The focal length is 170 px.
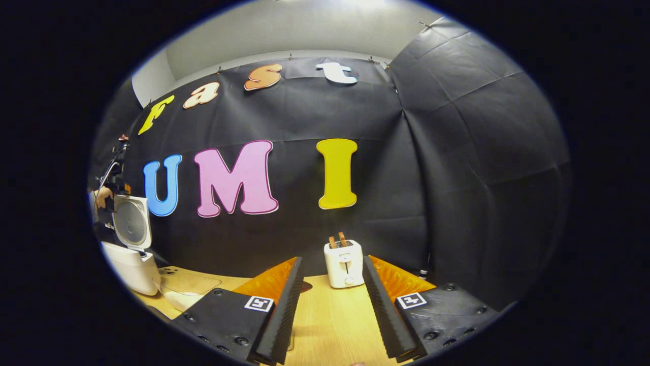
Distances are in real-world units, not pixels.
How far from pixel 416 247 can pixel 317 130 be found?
27.47 inches

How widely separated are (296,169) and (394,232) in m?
0.489

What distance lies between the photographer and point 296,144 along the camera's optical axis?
602 mm

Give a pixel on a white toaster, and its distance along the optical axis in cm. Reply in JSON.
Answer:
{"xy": [344, 263], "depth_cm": 44.3}

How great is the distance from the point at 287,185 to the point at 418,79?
0.876 metres

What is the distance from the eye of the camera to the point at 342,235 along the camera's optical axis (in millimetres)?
567

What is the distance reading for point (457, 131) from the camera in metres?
0.433

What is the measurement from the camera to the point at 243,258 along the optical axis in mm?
560

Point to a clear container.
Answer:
(190, 284)

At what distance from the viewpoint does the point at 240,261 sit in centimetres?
55.7

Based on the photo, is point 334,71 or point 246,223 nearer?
point 246,223

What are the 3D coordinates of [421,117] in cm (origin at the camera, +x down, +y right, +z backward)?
(-36.6, 43.2, -58.8)

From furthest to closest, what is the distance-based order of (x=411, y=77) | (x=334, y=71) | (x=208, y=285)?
(x=334, y=71) > (x=411, y=77) > (x=208, y=285)

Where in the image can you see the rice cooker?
[133,264]

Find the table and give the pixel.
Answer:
(330,325)

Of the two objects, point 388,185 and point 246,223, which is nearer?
point 246,223

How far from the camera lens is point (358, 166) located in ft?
2.073

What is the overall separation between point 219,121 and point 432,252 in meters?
1.136

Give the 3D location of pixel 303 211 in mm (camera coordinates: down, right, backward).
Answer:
(103, -87, -609)

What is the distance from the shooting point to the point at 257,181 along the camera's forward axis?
1.854 feet

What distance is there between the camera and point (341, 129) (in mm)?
632
